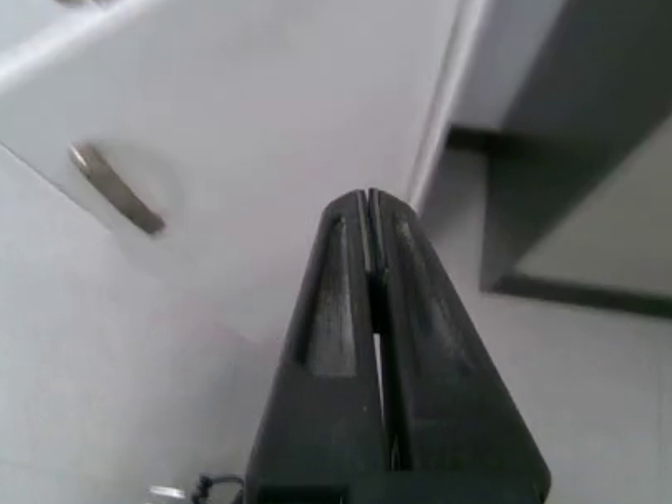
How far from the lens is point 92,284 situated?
1.062 metres

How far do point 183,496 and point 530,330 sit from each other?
26.62 inches

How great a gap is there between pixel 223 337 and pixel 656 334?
0.788 meters

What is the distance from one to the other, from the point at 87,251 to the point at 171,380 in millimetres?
315

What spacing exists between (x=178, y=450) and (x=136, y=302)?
11.38 inches

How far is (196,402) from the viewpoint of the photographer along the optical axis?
1012 millimetres

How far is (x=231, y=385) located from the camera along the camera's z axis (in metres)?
1.019

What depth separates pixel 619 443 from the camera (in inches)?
36.40

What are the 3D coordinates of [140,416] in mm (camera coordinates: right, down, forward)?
(-368, 309, 1014)

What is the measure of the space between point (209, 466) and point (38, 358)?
397mm

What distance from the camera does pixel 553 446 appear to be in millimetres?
928

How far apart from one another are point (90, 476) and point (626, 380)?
0.973m

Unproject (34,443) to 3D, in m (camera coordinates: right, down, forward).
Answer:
(-0.570, 0.361, 1.014)

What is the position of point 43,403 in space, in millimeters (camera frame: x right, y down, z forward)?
(-559, 290, 1028)

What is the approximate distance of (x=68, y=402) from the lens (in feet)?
3.369

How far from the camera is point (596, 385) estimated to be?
94.7 centimetres

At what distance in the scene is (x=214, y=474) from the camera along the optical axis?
3.247ft

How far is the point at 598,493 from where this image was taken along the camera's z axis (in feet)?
3.002
